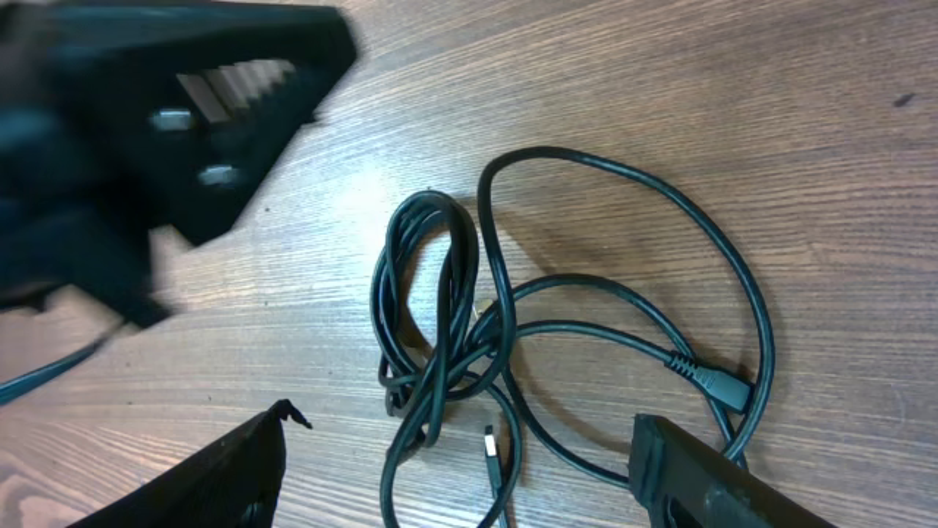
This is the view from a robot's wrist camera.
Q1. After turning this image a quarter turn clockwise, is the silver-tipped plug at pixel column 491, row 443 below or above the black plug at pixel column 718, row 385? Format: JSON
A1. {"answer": "above"}

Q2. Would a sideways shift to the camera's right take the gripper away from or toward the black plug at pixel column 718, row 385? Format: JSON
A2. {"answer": "toward"}

